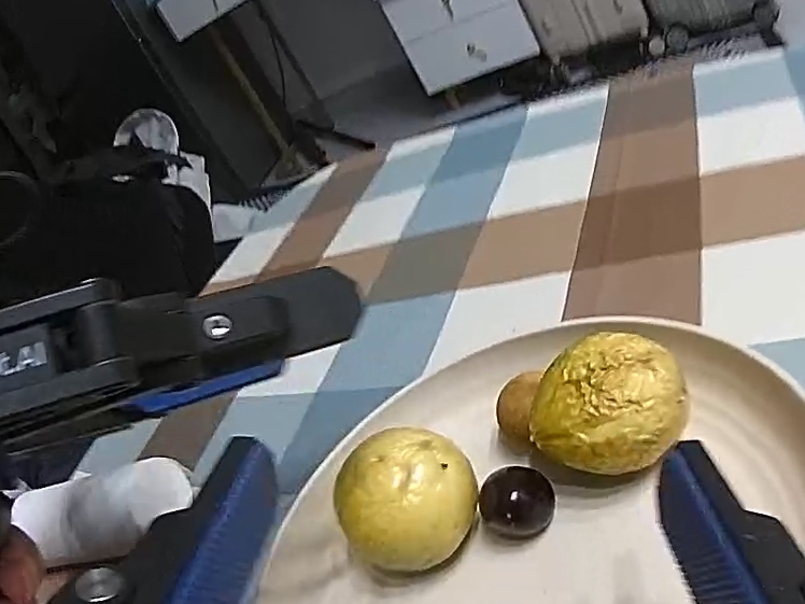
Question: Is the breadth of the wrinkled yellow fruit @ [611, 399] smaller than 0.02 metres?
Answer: No.

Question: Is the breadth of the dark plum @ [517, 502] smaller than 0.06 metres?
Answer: Yes.

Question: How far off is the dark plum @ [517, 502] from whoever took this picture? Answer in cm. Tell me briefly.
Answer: The dark plum @ [517, 502] appears at a camera distance of 20.6 centimetres.

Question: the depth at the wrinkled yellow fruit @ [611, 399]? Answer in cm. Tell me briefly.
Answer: The wrinkled yellow fruit @ [611, 399] appears at a camera distance of 19.5 centimetres.

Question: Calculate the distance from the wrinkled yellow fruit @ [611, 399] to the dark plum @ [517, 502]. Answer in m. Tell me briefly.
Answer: Between the wrinkled yellow fruit @ [611, 399] and the dark plum @ [517, 502], the distance is 0.046 metres.

